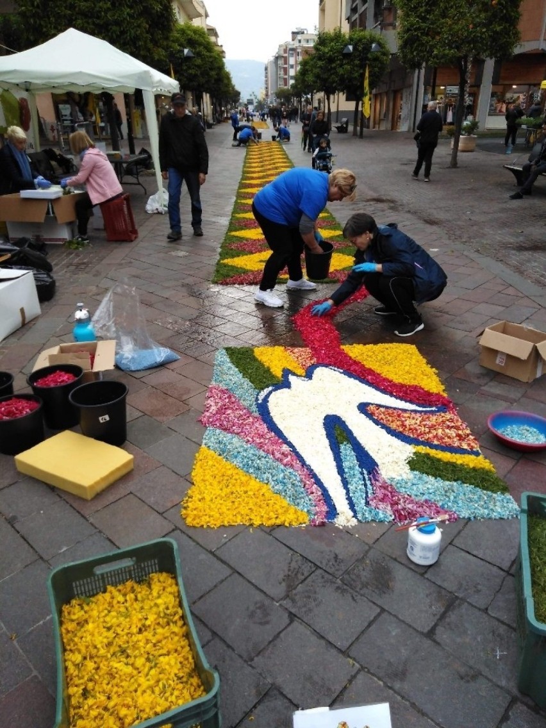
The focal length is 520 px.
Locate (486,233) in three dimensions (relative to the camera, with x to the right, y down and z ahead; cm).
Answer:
(344, -210, 835)

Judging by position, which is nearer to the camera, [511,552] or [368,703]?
[368,703]

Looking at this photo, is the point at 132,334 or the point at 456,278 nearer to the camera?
the point at 132,334

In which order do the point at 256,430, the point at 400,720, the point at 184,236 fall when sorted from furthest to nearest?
the point at 184,236 → the point at 256,430 → the point at 400,720

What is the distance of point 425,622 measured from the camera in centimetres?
211

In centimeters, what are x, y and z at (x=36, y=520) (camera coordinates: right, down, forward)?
(-122, 81, 267)

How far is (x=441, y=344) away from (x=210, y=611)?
318cm

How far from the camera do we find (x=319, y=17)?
218 ft

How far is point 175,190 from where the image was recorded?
310 inches

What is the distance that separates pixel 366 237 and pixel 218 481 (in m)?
2.53

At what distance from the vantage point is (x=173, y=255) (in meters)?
7.52

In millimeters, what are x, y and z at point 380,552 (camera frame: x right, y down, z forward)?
(510, 893, 2459)

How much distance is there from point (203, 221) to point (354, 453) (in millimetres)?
7626

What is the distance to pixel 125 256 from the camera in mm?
7516

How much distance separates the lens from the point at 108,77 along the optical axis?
8.67 meters

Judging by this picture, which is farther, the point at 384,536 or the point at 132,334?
the point at 132,334

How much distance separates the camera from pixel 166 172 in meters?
8.34

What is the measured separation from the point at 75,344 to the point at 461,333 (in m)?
3.32

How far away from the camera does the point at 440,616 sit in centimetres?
214

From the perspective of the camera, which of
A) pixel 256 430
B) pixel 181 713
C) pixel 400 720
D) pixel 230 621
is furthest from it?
pixel 256 430

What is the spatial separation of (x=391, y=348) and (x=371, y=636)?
2777mm

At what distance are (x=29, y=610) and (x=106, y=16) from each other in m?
15.0

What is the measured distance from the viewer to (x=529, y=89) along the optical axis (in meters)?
28.8
